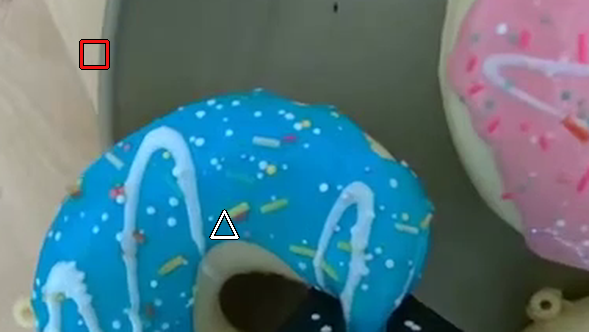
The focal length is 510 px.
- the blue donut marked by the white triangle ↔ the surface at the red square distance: 2.5 inches
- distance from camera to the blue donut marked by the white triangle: 3.6 inches
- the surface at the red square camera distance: 5.0 inches
